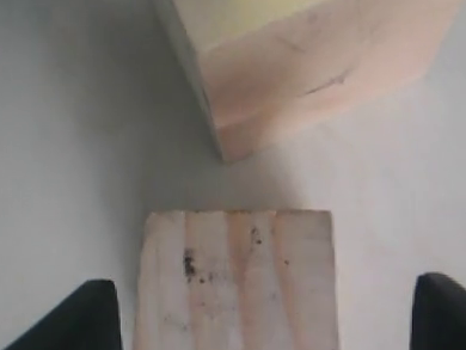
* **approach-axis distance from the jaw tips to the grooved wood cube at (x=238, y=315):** 2.0 centimeters.
